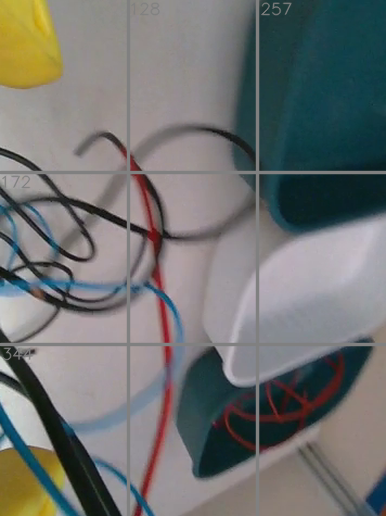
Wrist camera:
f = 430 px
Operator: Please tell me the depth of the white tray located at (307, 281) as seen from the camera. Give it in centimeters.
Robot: 46.3
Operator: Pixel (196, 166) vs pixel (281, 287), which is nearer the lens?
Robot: pixel (196, 166)
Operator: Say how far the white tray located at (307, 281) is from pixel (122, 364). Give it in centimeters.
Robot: 21.5
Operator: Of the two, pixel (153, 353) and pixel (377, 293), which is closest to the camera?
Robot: pixel (153, 353)
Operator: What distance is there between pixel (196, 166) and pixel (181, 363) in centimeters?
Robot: 21.6
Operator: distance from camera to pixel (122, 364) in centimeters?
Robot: 38.4
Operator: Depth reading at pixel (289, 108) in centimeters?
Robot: 22.7
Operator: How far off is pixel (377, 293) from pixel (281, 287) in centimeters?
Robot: 12.4
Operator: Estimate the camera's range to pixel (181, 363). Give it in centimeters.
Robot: 43.2
